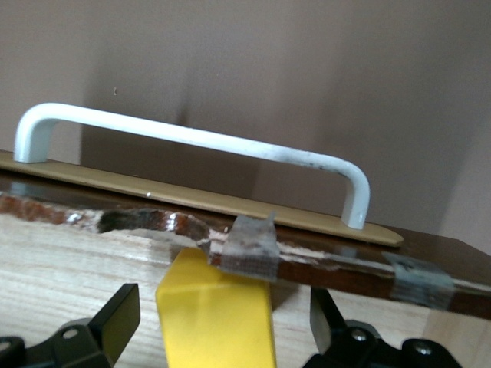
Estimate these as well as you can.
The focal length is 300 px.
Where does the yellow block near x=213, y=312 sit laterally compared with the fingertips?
Left by 0.4 cm

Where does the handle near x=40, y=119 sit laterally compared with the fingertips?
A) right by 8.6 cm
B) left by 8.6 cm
B) left by 8.6 cm

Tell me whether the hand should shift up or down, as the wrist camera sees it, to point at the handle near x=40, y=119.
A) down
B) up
B) up

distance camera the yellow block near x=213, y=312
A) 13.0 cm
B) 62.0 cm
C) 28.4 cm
A) 13.0 cm

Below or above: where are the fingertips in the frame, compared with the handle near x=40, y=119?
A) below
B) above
A) below

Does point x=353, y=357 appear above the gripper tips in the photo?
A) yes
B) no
B) no

